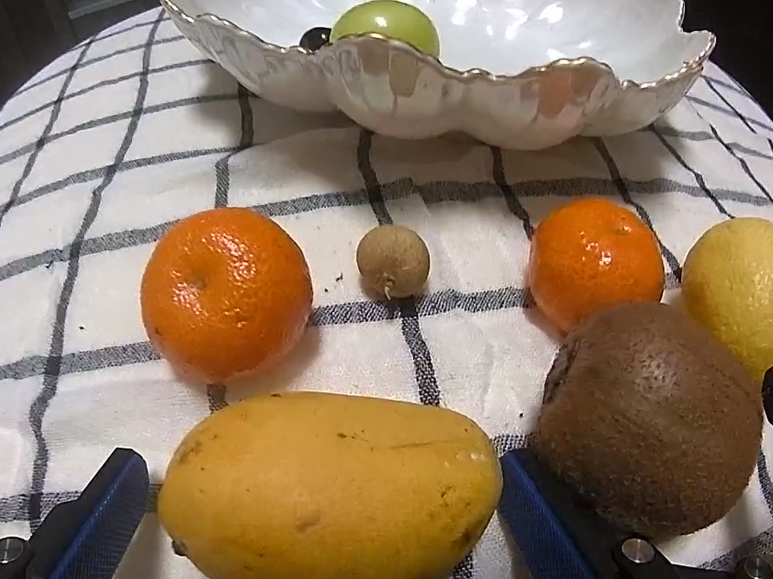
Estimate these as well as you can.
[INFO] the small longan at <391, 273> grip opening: 0.02m.
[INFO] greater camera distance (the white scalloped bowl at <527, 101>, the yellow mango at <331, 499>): The white scalloped bowl.
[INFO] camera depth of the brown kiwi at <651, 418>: 0.08m.
